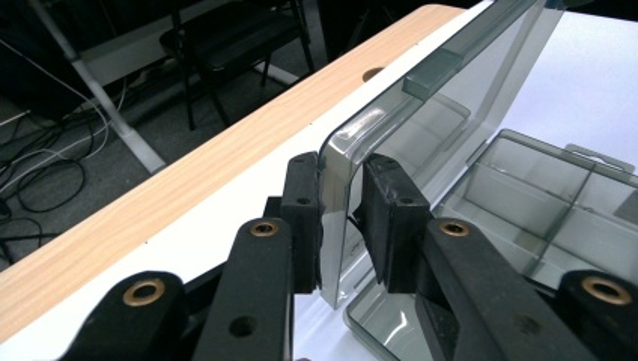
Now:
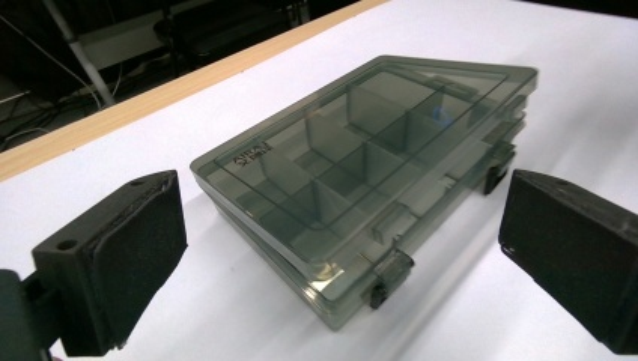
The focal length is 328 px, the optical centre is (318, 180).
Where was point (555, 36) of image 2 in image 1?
out of view
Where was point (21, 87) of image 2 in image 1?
[22, 107]
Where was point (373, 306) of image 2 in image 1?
out of view
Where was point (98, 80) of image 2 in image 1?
[103, 97]
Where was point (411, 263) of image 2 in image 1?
out of view
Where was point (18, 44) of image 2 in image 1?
[16, 63]
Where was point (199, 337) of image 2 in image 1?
out of view
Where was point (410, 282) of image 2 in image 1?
out of view
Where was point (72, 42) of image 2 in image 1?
[75, 61]
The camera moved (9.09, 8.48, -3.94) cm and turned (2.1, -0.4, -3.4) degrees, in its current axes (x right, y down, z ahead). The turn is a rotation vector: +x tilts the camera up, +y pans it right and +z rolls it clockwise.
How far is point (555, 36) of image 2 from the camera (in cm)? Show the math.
Match in image 1: out of view, so can't triangulate
Estimated depth ~ 39.5 cm
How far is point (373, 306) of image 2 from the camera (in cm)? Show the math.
Match in image 1: out of view, so can't triangulate
Estimated depth ~ 17.9 cm
